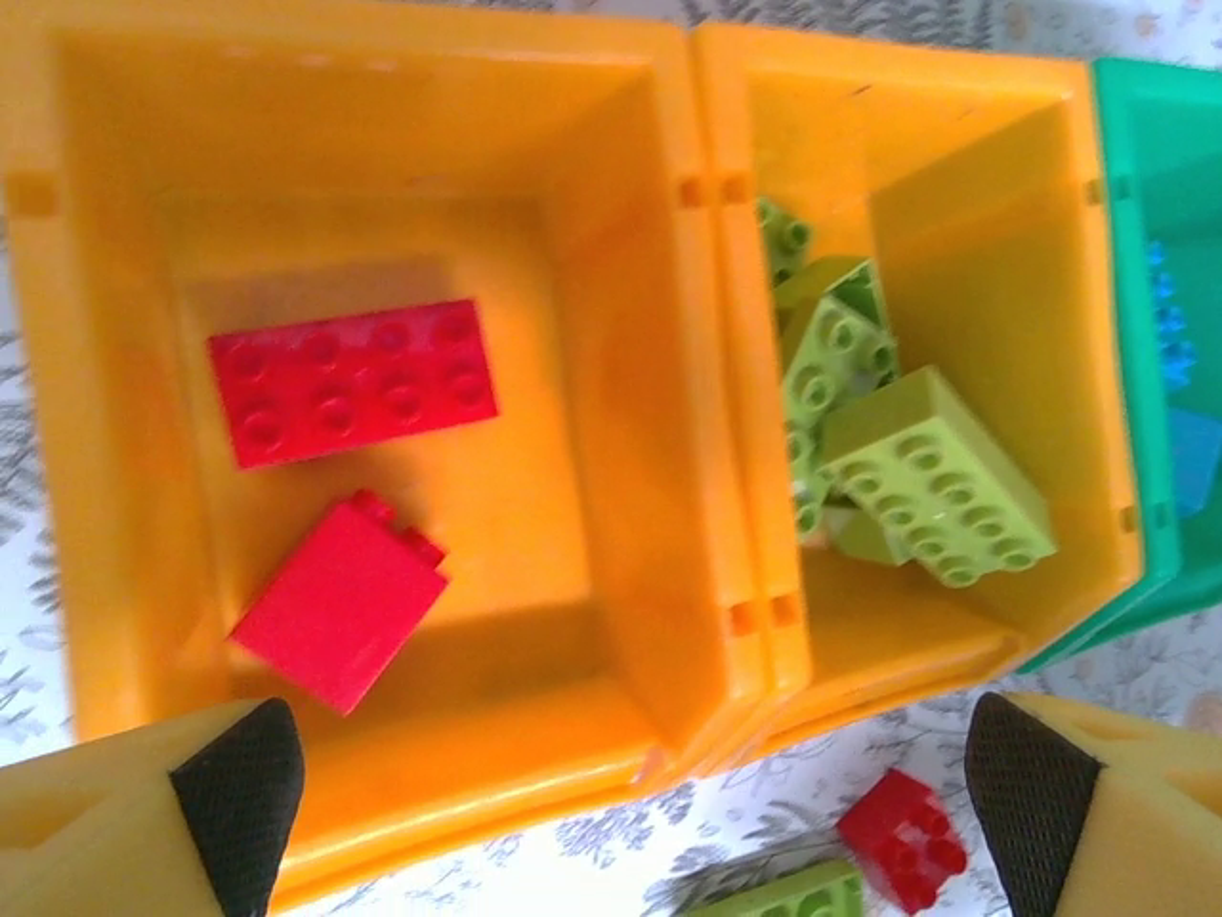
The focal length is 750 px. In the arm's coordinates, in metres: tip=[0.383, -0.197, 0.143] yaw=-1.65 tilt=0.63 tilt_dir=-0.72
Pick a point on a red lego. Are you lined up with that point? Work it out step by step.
Red lego: pixel (312, 390)
Spot straight below the gripper: (452, 602)
Error right in the image ≈ -0.036 m
Error up in the image ≈ 0.055 m
Image right, in the arm's axes = (cos(yaw), sin(yaw)) = (cos(-1.65), sin(-1.65)) = (-0.079, -0.997)
Image up, in the arm's axes = (-sin(yaw), cos(yaw)) = (0.997, -0.079)
Move = error right × image right + error up × image up = -0.036 × (-0.079, -0.997) + 0.055 × (0.997, -0.079) = (0.058, 0.032) m
Goal = tip + move = (0.383, -0.197) + (0.058, 0.032) = (0.441, -0.165) m
Distance to move = √(0.058² + 0.032²) = 0.066 m
Lined up (within 0.02 m)? 0.066 ≥ 0.02, so no
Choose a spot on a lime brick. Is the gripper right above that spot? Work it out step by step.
Lime brick: pixel (787, 234)
Spot straight below the gripper: (452, 602)
Error right in the image ≈ 0.101 m
Error up in the image ≈ 0.110 m
Image right, in the arm's axes = (cos(yaw), sin(yaw)) = (cos(-1.65), sin(-1.65)) = (-0.079, -0.997)
Image up, in the arm's axes = (-sin(yaw), cos(yaw)) = (0.997, -0.079)
Move = error right × image right + error up × image up = 0.101 × (-0.079, -0.997) + 0.110 × (0.997, -0.079) = (0.102, -0.109) m
Goal = tip + move = (0.383, -0.197) + (0.102, -0.109) = (0.485, -0.306) m
Distance to move = √(0.102² + (-0.109)²) = 0.149 m
Lined up (within 0.02 m)? 0.149 ≥ 0.02, so no
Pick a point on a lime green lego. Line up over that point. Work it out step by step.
Lime green lego: pixel (909, 453)
Spot straight below the gripper: (452, 602)
Error right in the image ≈ 0.096 m
Error up in the image ≈ 0.039 m
Image right, in the arm's axes = (cos(yaw), sin(yaw)) = (cos(-1.65), sin(-1.65)) = (-0.079, -0.997)
Image up, in the arm's axes = (-sin(yaw), cos(yaw)) = (0.997, -0.079)
Move = error right × image right + error up × image up = 0.096 × (-0.079, -0.997) + 0.039 × (0.997, -0.079) = (0.031, -0.099) m
Goal = tip + move = (0.383, -0.197) + (0.031, -0.099) = (0.414, -0.296) m
Distance to move = √(0.031² + (-0.099)²) = 0.104 m
Lined up to begin with (within 0.02 m)? 0.104 ≥ 0.02, so no
